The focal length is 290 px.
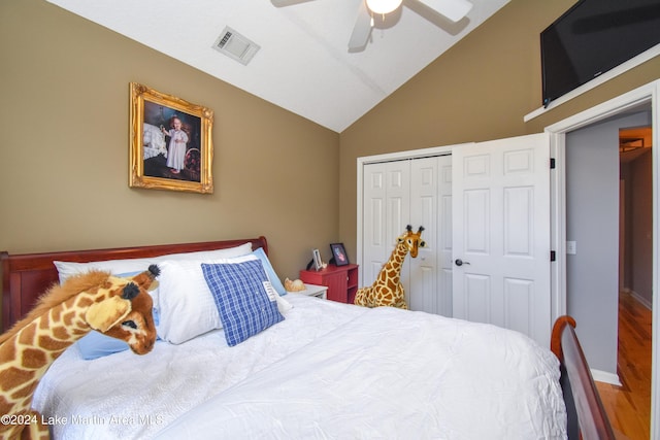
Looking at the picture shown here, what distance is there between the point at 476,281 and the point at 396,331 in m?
1.65

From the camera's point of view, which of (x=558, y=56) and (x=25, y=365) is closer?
(x=25, y=365)

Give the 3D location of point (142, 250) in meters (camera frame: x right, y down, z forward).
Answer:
(-1.18, 0.20, 1.84)

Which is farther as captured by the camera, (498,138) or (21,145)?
(498,138)

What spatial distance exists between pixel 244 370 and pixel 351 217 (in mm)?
2750

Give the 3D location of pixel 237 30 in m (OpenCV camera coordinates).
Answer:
(-0.67, -1.37, 2.12)

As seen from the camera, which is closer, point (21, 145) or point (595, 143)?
point (21, 145)

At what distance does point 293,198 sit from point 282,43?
1.44 meters

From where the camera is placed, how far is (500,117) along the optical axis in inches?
111

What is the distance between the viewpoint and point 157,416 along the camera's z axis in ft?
2.86

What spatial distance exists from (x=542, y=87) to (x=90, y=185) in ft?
11.3

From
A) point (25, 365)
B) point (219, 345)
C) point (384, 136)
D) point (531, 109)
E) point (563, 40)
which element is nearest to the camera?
point (25, 365)

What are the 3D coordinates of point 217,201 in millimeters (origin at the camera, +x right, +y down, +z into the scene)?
(-932, -153, 2410)

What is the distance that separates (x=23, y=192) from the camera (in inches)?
59.2

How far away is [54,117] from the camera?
5.23 ft

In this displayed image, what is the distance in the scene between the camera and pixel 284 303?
1879 mm

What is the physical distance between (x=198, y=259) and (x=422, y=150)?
253cm

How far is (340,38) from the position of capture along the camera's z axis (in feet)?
8.17

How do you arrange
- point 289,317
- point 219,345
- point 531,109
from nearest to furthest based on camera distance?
point 219,345, point 289,317, point 531,109

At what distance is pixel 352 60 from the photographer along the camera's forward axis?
9.10ft

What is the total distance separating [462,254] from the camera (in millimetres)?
2803

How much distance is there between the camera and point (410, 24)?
2.61 meters

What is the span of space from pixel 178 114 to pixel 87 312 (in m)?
1.71
